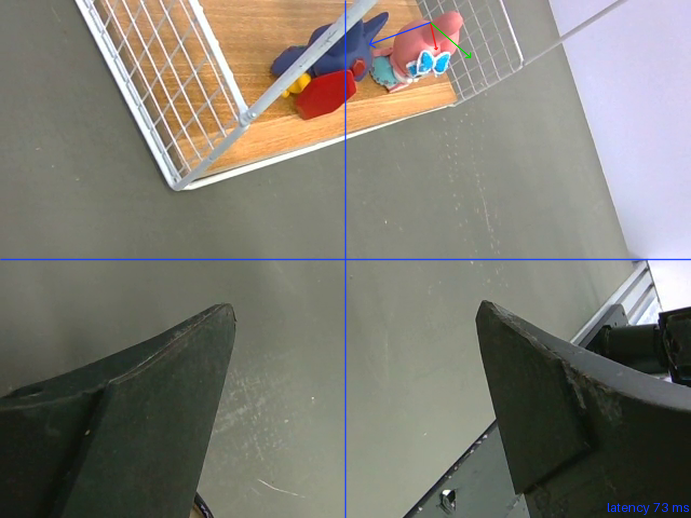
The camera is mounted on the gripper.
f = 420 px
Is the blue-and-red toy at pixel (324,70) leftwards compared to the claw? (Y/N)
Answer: Y
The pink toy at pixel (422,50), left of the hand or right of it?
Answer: right
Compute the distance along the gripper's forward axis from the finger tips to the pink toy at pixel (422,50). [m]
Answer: approximately 0.217 m
